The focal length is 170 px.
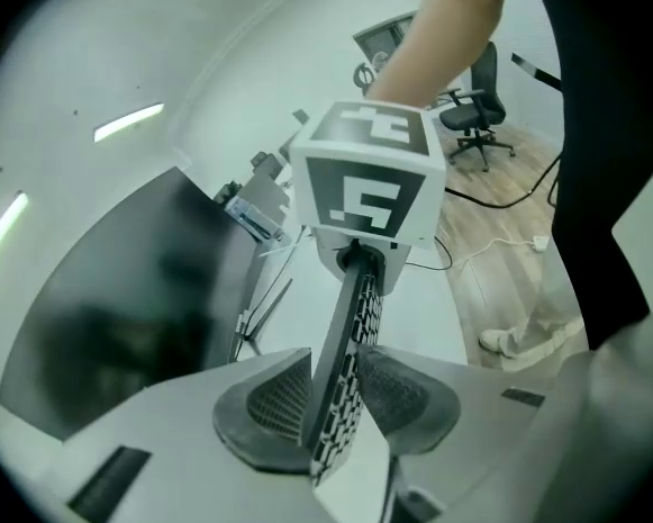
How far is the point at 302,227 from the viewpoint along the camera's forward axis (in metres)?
0.66

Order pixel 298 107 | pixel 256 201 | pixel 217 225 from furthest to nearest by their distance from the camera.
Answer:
pixel 298 107, pixel 256 201, pixel 217 225

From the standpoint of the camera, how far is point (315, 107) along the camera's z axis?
7.477 ft

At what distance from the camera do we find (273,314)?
0.48 m

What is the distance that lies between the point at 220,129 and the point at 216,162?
0.70m

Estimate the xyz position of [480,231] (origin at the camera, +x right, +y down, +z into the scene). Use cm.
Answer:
(100.7, -20.4, 87.1)

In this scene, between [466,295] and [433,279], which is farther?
[466,295]

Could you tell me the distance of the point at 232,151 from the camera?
2.79 m

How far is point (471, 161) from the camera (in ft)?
3.66

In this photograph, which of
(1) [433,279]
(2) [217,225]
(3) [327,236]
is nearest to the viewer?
(3) [327,236]

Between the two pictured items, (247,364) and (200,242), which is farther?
(200,242)

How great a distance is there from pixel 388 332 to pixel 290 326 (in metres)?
0.25

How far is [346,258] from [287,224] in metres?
0.67

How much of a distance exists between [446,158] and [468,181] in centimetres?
46.2

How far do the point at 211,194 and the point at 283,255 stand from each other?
416.3cm

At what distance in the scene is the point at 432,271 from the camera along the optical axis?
0.887ft

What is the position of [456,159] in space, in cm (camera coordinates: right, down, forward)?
(123.5, -98.8, 123.0)

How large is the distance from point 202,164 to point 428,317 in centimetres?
445.4

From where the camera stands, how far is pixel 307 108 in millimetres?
2293

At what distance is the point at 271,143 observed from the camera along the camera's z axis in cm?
273.1

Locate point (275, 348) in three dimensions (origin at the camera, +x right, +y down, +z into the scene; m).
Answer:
(-0.132, 0.223, 0.402)

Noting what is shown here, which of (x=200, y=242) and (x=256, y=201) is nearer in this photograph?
(x=200, y=242)

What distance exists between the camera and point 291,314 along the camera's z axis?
437 mm
